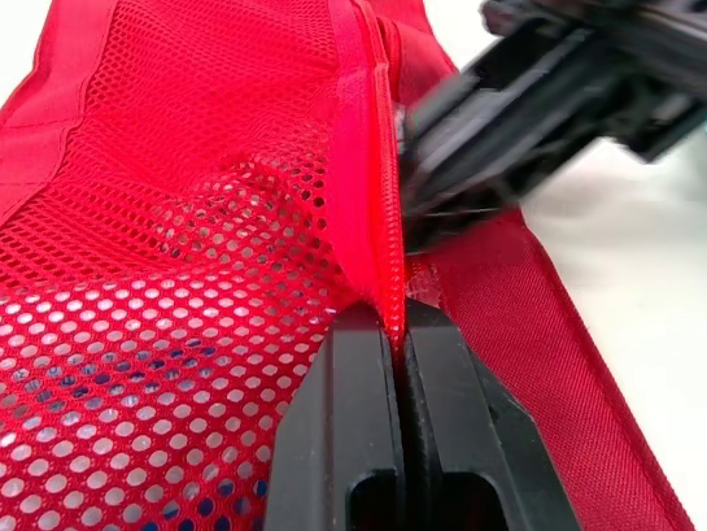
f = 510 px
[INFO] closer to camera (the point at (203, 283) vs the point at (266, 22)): the point at (203, 283)
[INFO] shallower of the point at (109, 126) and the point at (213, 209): the point at (213, 209)
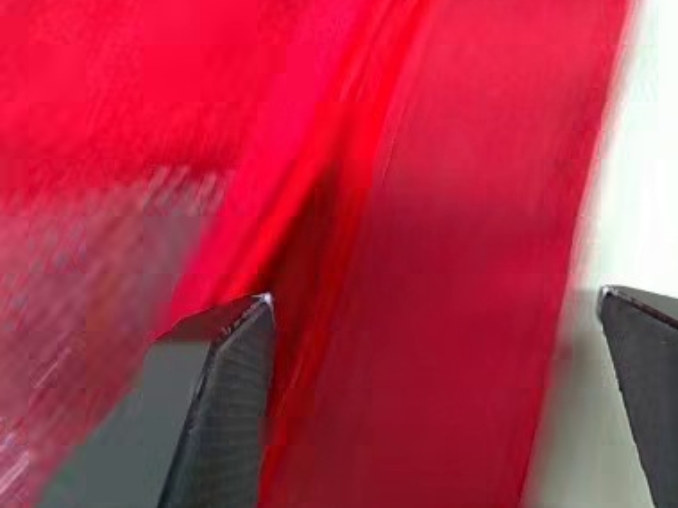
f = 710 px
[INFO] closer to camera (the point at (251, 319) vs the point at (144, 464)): the point at (144, 464)
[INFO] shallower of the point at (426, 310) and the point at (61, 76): the point at (426, 310)
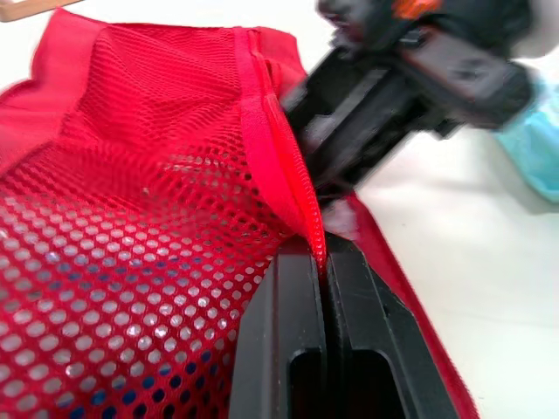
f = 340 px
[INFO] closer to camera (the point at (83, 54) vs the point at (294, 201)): the point at (294, 201)
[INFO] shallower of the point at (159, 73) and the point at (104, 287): the point at (104, 287)
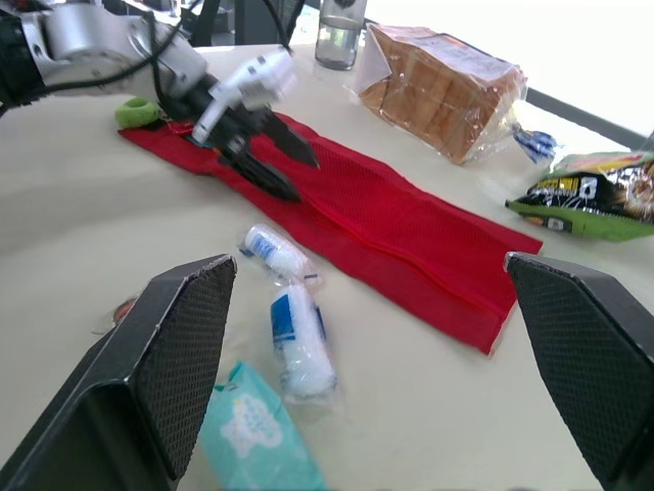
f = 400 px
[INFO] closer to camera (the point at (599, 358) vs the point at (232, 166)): the point at (599, 358)
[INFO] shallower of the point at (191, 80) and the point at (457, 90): the point at (191, 80)
